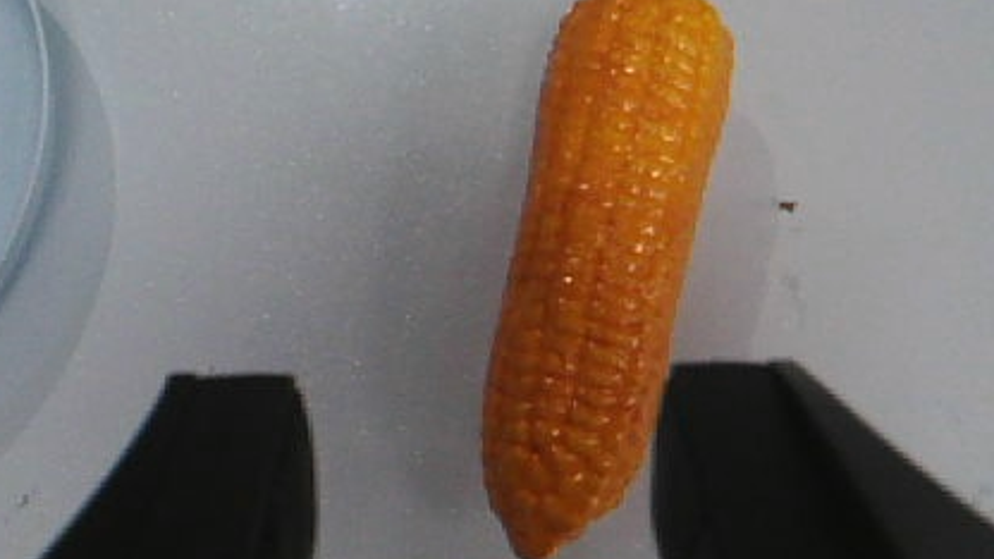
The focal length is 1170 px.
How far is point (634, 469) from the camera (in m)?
0.26
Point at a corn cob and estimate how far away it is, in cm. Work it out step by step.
Location: (641, 63)
Opposite edges: (518, 248), (681, 285)
Apparent size = √((681 − 518)² + (285 − 248)²) = 167 px
Real size ≈ 3.7 cm
Depth = focal length × real size ÷ apparent size = 1170 × 3.7 ÷ 167 = 25.9 cm
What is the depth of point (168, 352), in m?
0.31
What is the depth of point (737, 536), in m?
0.09
